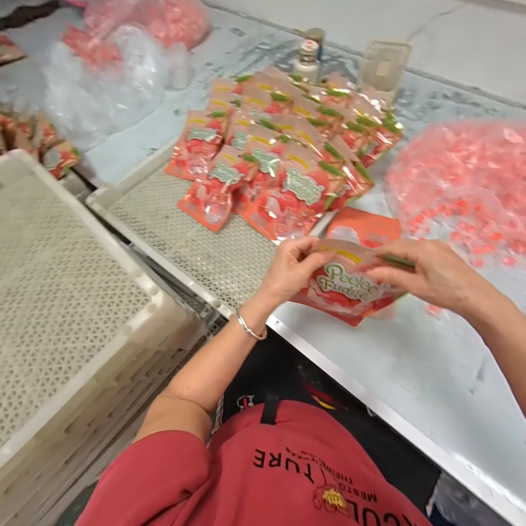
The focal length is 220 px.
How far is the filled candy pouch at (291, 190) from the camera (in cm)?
52.0
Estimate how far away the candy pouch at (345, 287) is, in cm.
36.1
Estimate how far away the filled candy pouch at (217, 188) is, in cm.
57.6
